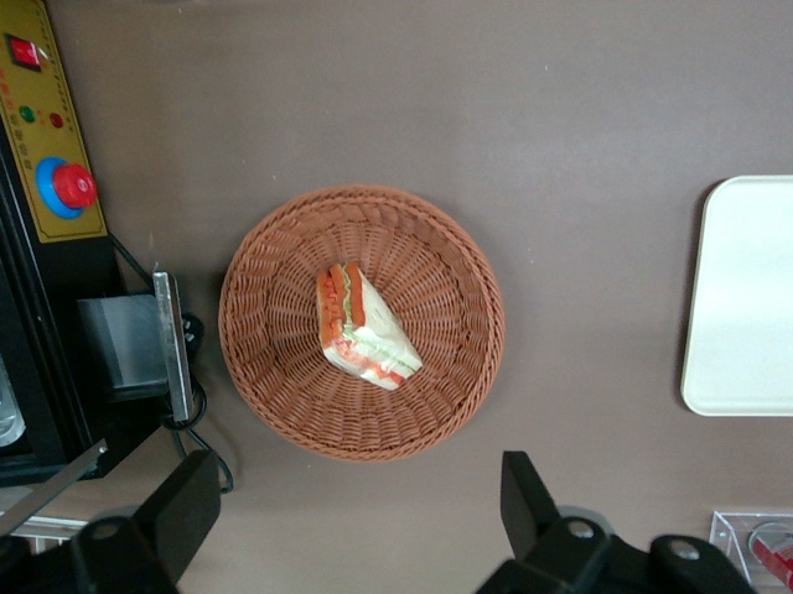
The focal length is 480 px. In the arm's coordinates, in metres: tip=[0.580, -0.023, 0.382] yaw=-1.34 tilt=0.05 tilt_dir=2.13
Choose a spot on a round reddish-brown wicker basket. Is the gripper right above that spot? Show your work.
Round reddish-brown wicker basket: pixel (285, 358)
Where the gripper would land: (401, 291)
Error right in the image ≈ -0.133 m
Error up in the image ≈ -0.079 m
Image right, in the arm's axes = (cos(yaw), sin(yaw)) = (cos(-1.34), sin(-1.34)) = (0.229, -0.973)
Image up, in the arm's axes = (-sin(yaw), cos(yaw)) = (0.973, 0.229)
Move = error right × image right + error up × image up = -0.133 × (0.229, -0.973) + (-0.079) × (0.973, 0.229) = (-0.107, 0.111) m
Goal = tip + move = (0.580, -0.023) + (-0.107, 0.111) = (0.473, 0.088) m
Length of the move = √((-0.107)² + 0.111²) = 0.154 m
Lined up (within 0.02 m)? 0.154 ≥ 0.02, so no
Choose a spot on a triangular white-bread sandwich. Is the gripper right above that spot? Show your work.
Triangular white-bread sandwich: pixel (366, 327)
Where the gripper would land: (401, 291)
Error right in the image ≈ -0.026 m
Error up in the image ≈ -0.013 m
Image right, in the arm's axes = (cos(yaw), sin(yaw)) = (cos(-1.34), sin(-1.34)) = (0.229, -0.973)
Image up, in the arm's axes = (-sin(yaw), cos(yaw)) = (0.973, 0.229)
Move = error right × image right + error up × image up = -0.026 × (0.229, -0.973) + (-0.013) × (0.973, 0.229) = (-0.019, 0.022) m
Goal = tip + move = (0.580, -0.023) + (-0.019, 0.022) = (0.561, -0.001) m
Length of the move = √((-0.019)² + 0.022²) = 0.029 m
Lined up (within 0.02 m)? 0.029 ≥ 0.02, so no
